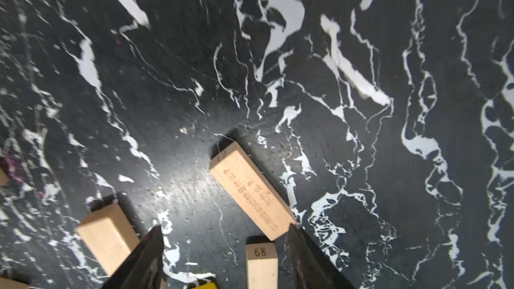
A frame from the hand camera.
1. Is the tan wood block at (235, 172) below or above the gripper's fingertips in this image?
Above.
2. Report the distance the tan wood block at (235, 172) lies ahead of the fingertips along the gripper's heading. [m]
0.046m.
